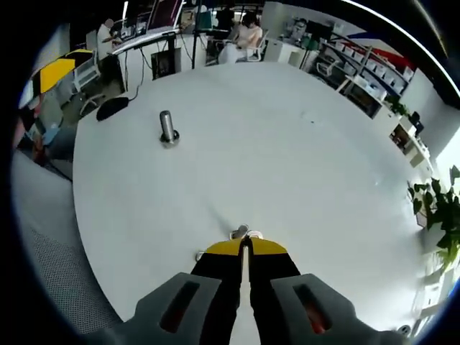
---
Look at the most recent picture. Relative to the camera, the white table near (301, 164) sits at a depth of 10.9 inches.
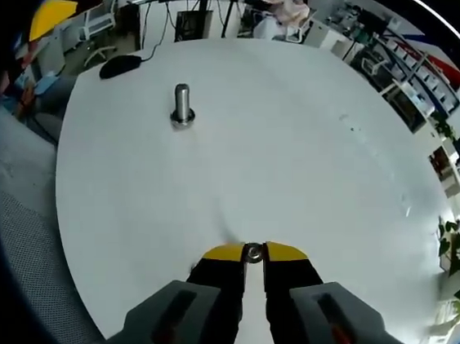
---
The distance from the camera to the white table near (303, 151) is 10.1 inches.
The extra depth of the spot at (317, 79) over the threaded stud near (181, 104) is 8.3 inches.
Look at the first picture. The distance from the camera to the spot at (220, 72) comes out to 19.3 inches.
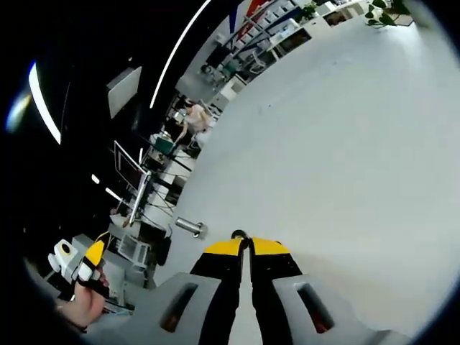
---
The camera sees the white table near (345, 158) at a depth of 5.7 inches.
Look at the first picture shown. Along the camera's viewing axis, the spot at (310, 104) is 18.0 inches out.
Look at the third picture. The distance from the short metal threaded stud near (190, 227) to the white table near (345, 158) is 11.2 inches.
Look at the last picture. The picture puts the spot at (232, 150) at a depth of 16.5 inches.
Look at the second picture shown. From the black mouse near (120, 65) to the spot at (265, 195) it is 16.5 inches.
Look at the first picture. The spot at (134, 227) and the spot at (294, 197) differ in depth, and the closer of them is the spot at (134, 227).
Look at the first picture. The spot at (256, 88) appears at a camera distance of 17.4 inches.
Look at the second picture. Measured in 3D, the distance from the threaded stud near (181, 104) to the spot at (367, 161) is 14.4 inches.
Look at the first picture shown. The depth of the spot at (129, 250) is 5.4 inches.
